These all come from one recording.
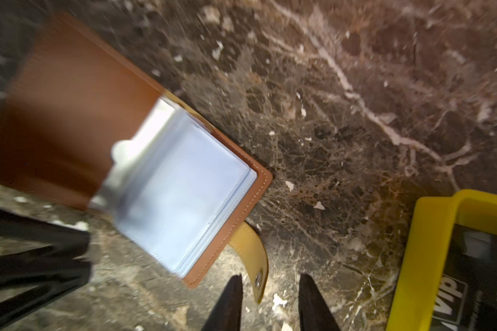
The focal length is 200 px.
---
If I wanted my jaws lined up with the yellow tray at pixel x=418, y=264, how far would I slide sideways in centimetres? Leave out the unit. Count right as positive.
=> 10.3
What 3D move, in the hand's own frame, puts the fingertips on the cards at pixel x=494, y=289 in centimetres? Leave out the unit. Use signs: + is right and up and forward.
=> [13.6, -2.5, 1.4]
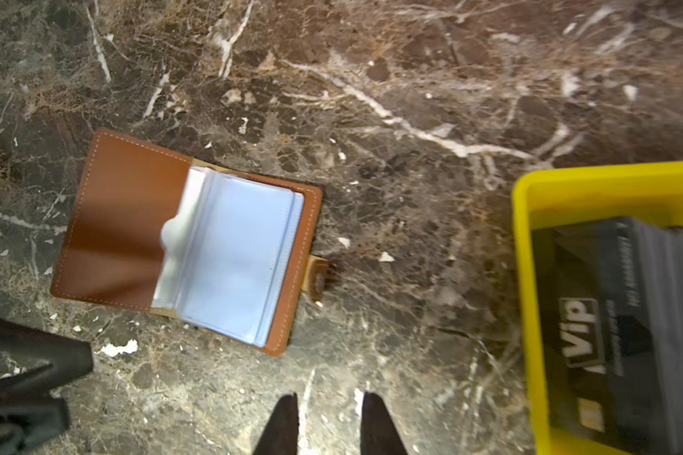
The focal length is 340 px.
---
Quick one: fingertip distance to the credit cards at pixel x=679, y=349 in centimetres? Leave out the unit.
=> 14.4
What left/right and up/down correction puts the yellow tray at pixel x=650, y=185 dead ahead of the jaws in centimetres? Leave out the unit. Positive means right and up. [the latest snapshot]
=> [14.8, 3.3]
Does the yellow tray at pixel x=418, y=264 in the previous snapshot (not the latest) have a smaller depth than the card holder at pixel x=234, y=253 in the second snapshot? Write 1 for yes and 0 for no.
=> 1
